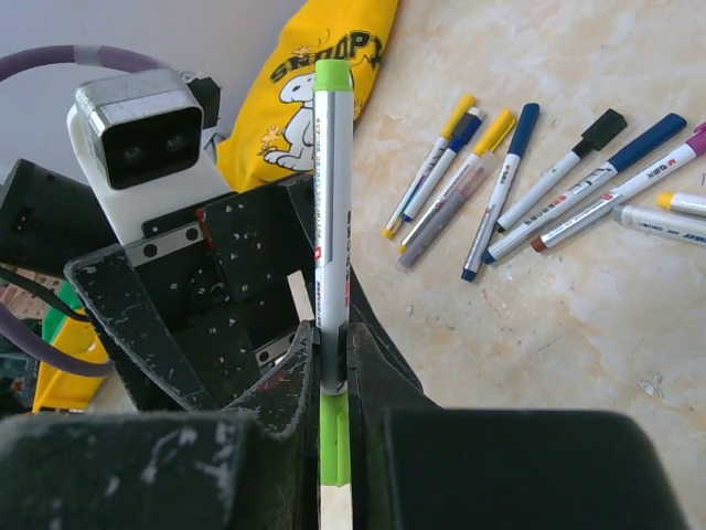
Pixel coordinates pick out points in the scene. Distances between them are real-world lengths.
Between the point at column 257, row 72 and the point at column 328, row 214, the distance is 72 centimetres.
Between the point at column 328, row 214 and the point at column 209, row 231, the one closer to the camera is the point at column 328, row 214.
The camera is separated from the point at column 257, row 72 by 74 centimetres.
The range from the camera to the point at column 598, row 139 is 28 centimetres.
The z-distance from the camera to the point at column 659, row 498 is 3 centimetres.
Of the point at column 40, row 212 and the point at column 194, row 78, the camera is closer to the point at column 194, row 78.
